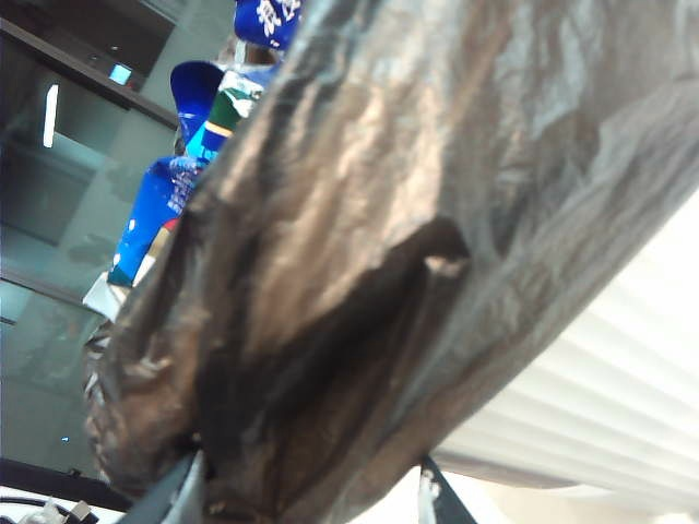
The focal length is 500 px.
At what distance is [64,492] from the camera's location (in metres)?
0.813

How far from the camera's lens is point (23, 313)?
2.283 meters

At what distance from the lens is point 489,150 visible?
2.95 inches

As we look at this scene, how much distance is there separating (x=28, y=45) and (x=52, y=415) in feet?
6.023

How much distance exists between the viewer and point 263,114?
7.0 centimetres

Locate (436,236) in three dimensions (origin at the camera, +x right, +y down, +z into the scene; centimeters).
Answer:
(1.2, -0.4, 7.4)

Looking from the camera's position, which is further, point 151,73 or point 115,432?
point 151,73

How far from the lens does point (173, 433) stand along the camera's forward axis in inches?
3.59

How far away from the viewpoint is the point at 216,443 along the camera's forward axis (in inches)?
3.48

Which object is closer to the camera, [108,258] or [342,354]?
[342,354]

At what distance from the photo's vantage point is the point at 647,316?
0.120 metres

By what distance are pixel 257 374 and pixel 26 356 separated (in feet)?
8.704

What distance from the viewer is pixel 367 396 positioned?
8.3cm

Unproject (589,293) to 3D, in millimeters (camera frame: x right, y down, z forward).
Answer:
(45, 6, 97)

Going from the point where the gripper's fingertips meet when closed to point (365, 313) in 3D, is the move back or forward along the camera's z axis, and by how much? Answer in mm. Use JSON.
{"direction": "back", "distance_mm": 19}

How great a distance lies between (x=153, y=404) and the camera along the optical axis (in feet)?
0.294

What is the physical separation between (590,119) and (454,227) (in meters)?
0.030

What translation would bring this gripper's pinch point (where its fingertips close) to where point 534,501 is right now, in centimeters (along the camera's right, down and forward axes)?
(11.7, 10.9, 20.7)

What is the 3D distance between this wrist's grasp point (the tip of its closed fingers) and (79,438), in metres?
2.639

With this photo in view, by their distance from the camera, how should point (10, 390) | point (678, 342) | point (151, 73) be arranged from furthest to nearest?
point (151, 73), point (10, 390), point (678, 342)

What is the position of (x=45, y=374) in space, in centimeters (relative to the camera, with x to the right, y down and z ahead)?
(-141.0, 52.0, 226.6)

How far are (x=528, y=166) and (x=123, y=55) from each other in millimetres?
3108

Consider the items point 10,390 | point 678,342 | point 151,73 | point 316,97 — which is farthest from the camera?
point 151,73

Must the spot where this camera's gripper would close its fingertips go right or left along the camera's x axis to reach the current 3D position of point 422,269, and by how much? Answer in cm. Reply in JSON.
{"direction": "right", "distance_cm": 1.9}

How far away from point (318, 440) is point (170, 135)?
288.5 centimetres
